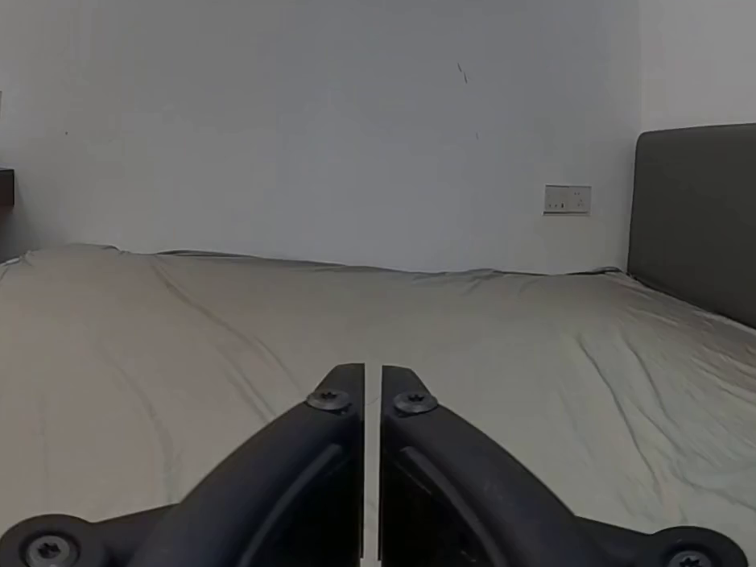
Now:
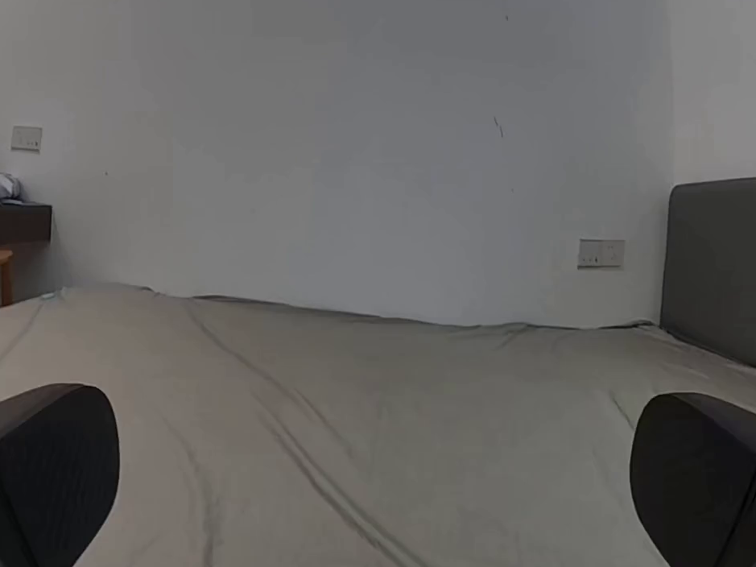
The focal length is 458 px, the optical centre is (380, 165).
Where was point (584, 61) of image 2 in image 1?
[549, 7]
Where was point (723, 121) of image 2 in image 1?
[690, 69]
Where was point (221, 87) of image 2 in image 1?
[178, 39]
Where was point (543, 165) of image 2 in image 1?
[507, 111]
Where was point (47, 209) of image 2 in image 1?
[9, 174]
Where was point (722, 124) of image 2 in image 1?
[689, 72]
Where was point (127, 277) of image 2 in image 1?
[92, 237]
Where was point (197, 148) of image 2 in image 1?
[157, 102]
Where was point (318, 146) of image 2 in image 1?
[278, 95]
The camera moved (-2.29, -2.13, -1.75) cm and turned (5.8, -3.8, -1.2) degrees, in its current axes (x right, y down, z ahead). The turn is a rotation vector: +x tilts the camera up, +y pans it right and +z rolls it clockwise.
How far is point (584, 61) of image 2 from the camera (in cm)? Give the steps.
Same point in image 1: (549, 7)
Lens distortion: too large to triangulate
Depth by eye ≈ 149.5 cm
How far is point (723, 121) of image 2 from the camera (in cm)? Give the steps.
Same point in image 1: (690, 69)
Lens distortion: too large to triangulate
Depth by eye ≈ 118.3 cm
